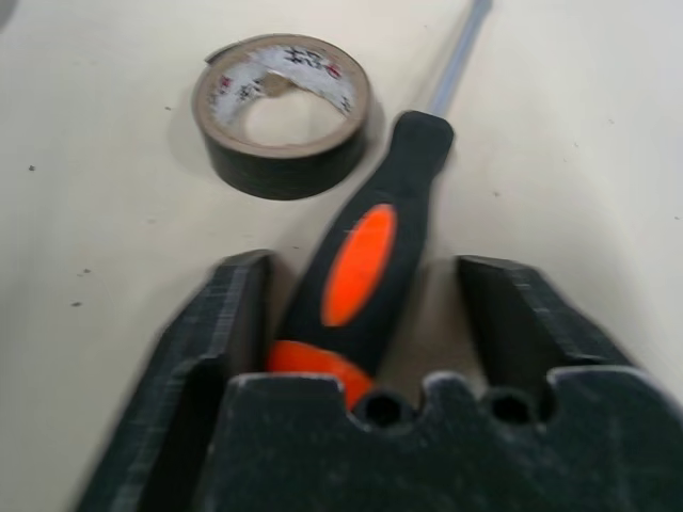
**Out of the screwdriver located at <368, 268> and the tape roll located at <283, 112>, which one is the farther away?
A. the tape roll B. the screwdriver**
A

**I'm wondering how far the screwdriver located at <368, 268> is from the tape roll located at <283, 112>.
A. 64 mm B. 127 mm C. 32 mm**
A

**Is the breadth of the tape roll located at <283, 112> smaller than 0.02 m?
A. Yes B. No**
B

